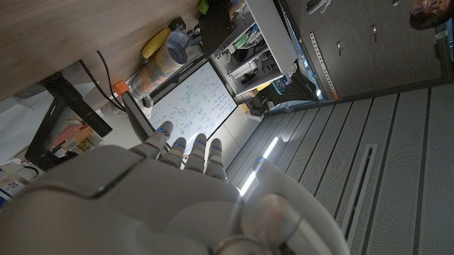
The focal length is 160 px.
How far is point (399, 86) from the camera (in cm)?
171.0
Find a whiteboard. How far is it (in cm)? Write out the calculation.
Pixel: (197, 105)
Endpoints: (175, 88), (212, 133)
Apparent size = sqrt((212 - 175)^2 + (133 - 88)^2) = 58 px
Physical size ≈ 72.4 cm
Depth = focal length * physical size / apparent size = 160 * 72.4 / 58 = 199.7 cm
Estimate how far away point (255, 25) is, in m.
1.789
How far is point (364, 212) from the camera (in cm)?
112.6
